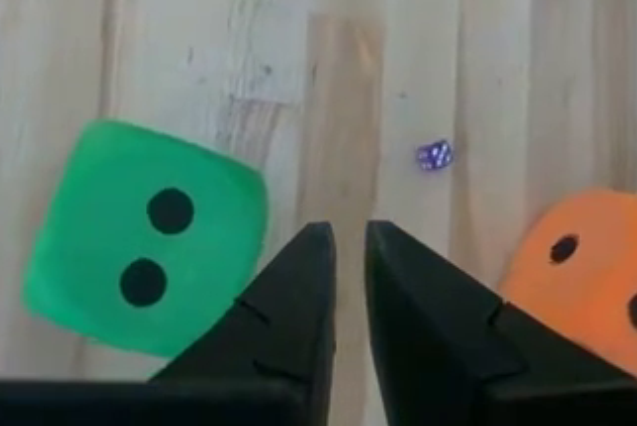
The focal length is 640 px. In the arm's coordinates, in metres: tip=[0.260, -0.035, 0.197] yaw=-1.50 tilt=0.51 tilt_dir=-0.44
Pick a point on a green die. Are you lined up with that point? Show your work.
Green die: at (155, 224)
Going straight down, the gripper lands at: (228, 215)
Offset right in the picture ≈ -0.027 m
Offset up in the picture ≈ -0.003 m
Picture right, in the arm's axes = (cos(yaw), sin(yaw)) = (cos(-1.50), sin(-1.50)) = (0.071, -0.997)
Picture up, in the arm's axes = (-sin(yaw), cos(yaw)) = (0.997, 0.071)
Move = offset right × picture right + offset up × picture up = -0.027 × (0.071, -0.997) + (-0.003) × (0.997, 0.071) = (-0.005, 0.027) m
Target = tip + move = (0.260, -0.035) + (-0.005, 0.027) = (0.255, -0.008) m
Distance to move = √((-0.005)² + 0.027²) = 0.027 m
Lined up (within 0.02 m)? 0.027 ≥ 0.02, so no
